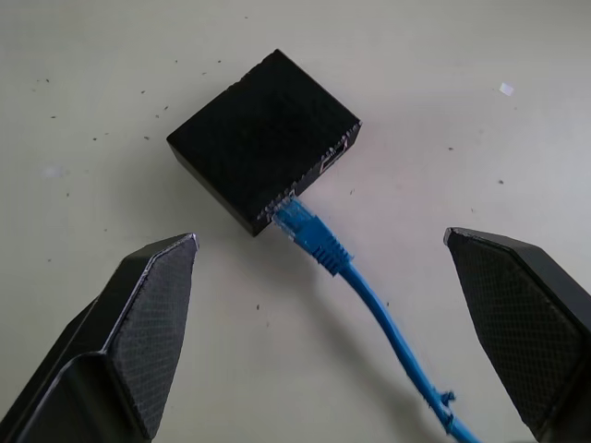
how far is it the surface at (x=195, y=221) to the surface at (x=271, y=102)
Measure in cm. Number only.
5.4
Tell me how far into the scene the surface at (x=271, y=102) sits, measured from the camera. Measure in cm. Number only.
13.9
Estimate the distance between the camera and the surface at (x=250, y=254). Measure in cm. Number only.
13.9
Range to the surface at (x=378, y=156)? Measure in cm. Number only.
15.4
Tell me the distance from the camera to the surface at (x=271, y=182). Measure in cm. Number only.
13.0
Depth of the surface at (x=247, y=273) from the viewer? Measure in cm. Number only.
13.7
